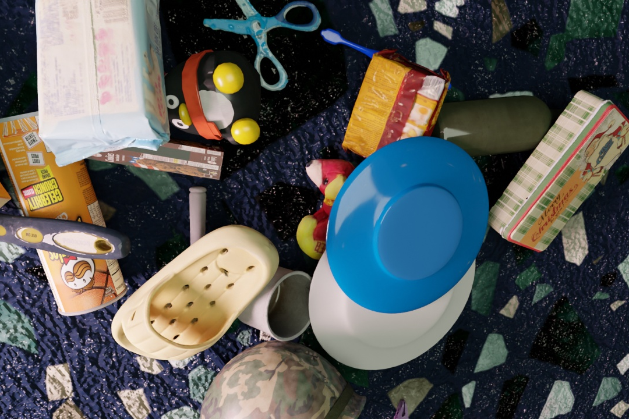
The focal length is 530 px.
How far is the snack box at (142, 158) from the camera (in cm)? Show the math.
Opposite edges: (88, 158), (219, 178)
Physical span ≈ 14.9 cm
Span in pixels = √((219 − 88)² + (178 − 158)²) = 133 px
Distance = focal length × physical span / span in pixels = 530 × 14.9 / 133 = 59.4 cm
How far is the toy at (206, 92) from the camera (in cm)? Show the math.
Opposite edges: (166, 97), (260, 97)
Physical span ≈ 10.3 cm
Span in pixels = 260 − 166 = 94 px
Distance = focal length × physical span / span in pixels = 530 × 10.3 / 94 = 58.1 cm
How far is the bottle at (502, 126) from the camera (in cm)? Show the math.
Opposite edges: (435, 129), (557, 116)
Physical span ≈ 15.6 cm
Span in pixels = √((557 − 435)² + (129 − 116)²) = 123 px
Distance = focal length × physical span / span in pixels = 530 × 15.6 / 123 = 67.2 cm
